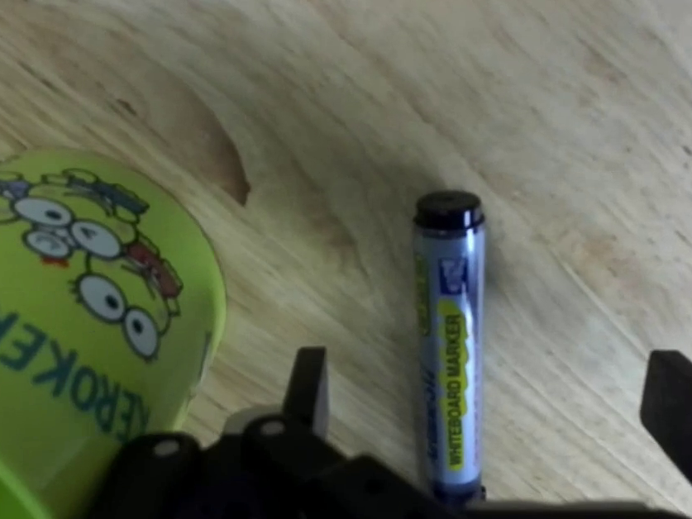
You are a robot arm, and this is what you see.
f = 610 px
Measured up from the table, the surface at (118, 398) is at 7.0 cm.
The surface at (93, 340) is 6.6 cm above the table.
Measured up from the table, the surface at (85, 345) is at 6.8 cm.
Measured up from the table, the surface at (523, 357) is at 0.0 cm.
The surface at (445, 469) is 1.8 cm above the table.
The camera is 15.8 cm above the table.
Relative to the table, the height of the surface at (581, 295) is 0.0 cm.
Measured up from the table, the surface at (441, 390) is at 1.8 cm.
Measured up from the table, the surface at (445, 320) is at 1.8 cm.
